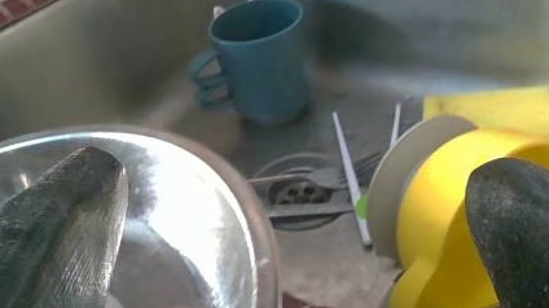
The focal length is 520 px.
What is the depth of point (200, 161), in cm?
15.5
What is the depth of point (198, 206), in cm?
15.1
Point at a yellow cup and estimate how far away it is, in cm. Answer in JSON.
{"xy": [438, 211], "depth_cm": 25.5}
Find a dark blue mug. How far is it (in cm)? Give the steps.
Location: (255, 57)
Endpoints: (242, 2), (256, 123)
Size in pixels = √((256 - 242)² + (123 - 2)²) = 122 px
Real size ≈ 10.9 cm
Depth = focal length × real size / size in pixels = 520 × 10.9 / 122 = 46.5 cm
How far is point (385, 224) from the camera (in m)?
0.301
